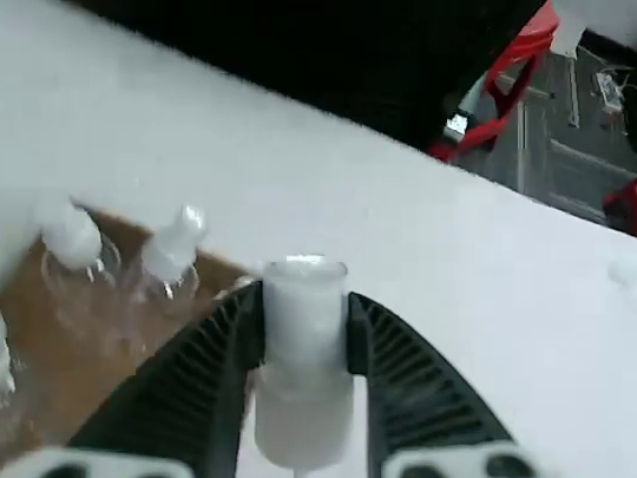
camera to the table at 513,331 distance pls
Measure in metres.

Estimated at 0.456 m.

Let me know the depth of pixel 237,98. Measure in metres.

It's roughly 0.520 m from the lens.

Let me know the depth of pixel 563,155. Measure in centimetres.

180.9 cm from the camera.

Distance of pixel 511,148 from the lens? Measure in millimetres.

It's 1755 mm away.

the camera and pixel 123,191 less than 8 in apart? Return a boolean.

False

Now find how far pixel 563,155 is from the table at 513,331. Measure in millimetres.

Around 1549 mm.

